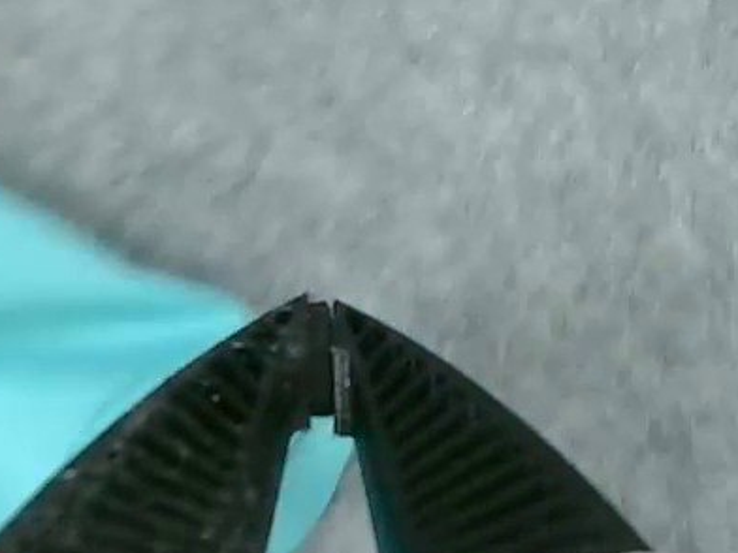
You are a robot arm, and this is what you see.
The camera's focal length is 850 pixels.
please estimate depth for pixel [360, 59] Roughly 8.0 inches.
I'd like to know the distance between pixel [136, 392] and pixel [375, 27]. Roughly 4.0 inches.
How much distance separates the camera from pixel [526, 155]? Roughly 8.6 inches.
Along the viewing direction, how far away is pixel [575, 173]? Roughly 8.8 inches.
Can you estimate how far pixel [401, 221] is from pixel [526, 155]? Roughly 1.5 inches.
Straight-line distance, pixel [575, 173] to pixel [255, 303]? Roughly 3.6 inches.
